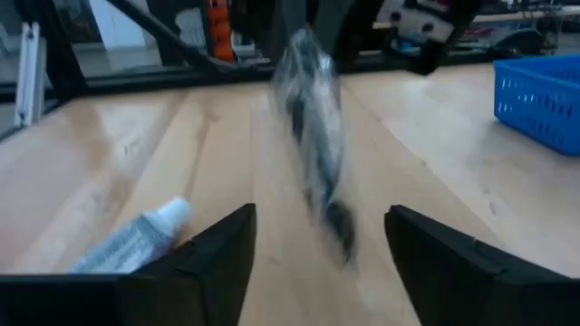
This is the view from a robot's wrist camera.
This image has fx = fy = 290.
Do we move right or left to line up with the bottle?
left
Do we move right or left to line up with the blue bin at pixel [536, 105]?
right
How far must I push the gripper forward so the fingertips line up with the blue bin in cm?
15.8 cm
Forward distance along the tool axis, fingertips to the bottle in cm?
3.8 cm
